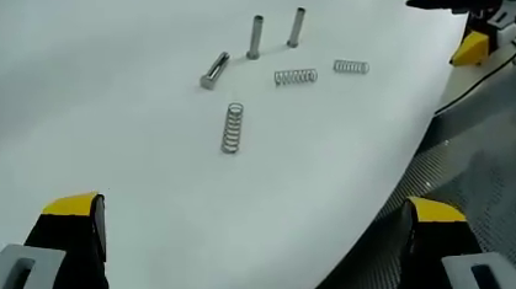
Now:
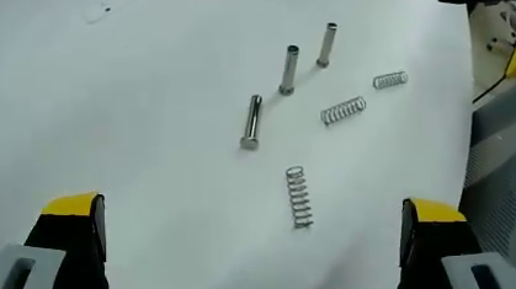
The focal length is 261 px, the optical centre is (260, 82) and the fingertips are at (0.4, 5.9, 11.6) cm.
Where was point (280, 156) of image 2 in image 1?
[229, 99]
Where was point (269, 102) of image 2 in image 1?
[235, 60]
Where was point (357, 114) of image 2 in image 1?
[308, 84]
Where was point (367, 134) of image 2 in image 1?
[313, 101]
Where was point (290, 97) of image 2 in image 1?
[254, 61]
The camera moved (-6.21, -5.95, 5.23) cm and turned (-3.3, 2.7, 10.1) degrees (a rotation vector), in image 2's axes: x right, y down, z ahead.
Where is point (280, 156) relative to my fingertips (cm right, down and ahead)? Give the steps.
Match in image 1: (229, 99)
Lens distortion: small
With the camera's turn undone = (229, 99) rotated by (3.3, -2.7, -10.1) degrees = (219, 90)
Shift in y = 90 - 156 = -66 px
Pixels from centre = 90 - 82 = 8 px
Depth = (focal length * move down - pixels from centre * move ahead) / shift = (261 * (-5.95) - 8 * 5.23) / (-66) = (-1552.95 - 41.84) / (-66) = -1594.79 / (-66) = 24.2 cm
Right of the camera ≈ 1.9 cm
Down from the camera ≈ 7.1 cm
Offset = (right, down, depth) - fingertips = (1.9, 7.1, 24.2) - (0.4, 5.9, 11.6) = (1.5, 1.2, 12.6) cm
Between the fingers? no
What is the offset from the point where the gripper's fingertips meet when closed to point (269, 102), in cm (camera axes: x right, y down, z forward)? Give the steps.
Match in image 1: (235, 60)
Lens distortion: small
With the camera's turn undone = (235, 60) rotated by (3.3, -2.7, -10.1) degrees = (218, 51)
Shift in x = 218 - 269 = -51 px
Pixels from centre = 218 - 260 = -42 px
Depth = (focal length * move right - pixels from centre * move ahead) / shift = (261 * (-6.21) - (-42) * 5.23) / (-51) = (-1620.81 - (-219.66)) / (-51) = -1401.15 / (-51) = 27.5 cm
Right of the camera = (x - centre x) * depth / focal length = (269 - 260) * 27.5 / 261 = 0.9 cm
Down from the camera = (y - centre y) * depth / focal length = (102 - 82) * 27.5 / 261 = 2.1 cm
Offset = (right, down, depth) - fingertips = (0.9, 2.1, 27.5) - (0.4, 5.9, 11.6) = (0.5, -3.8, 15.9) cm
Between the fingers? no
